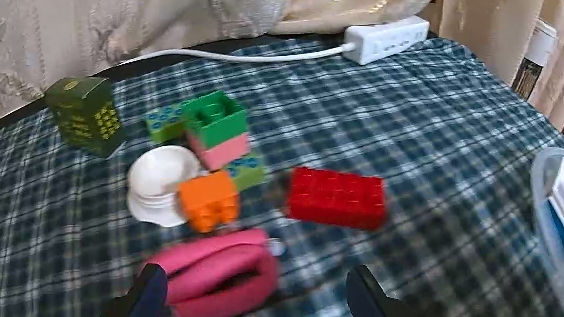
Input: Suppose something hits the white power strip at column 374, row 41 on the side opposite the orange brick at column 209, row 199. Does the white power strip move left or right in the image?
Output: left
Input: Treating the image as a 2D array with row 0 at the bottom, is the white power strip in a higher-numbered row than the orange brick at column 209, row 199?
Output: yes
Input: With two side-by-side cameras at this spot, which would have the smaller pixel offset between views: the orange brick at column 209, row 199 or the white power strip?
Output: the white power strip
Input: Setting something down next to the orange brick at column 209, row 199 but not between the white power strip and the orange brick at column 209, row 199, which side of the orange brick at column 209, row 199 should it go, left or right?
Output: left
